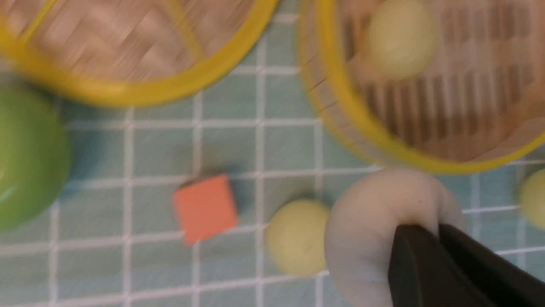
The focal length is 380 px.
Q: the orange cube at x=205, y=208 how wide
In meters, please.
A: 0.04
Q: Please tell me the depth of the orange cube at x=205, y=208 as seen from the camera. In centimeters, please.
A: 25
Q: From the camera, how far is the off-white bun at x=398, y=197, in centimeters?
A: 11
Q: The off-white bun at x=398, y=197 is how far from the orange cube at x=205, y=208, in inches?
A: 6
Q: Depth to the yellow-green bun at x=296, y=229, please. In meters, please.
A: 0.27
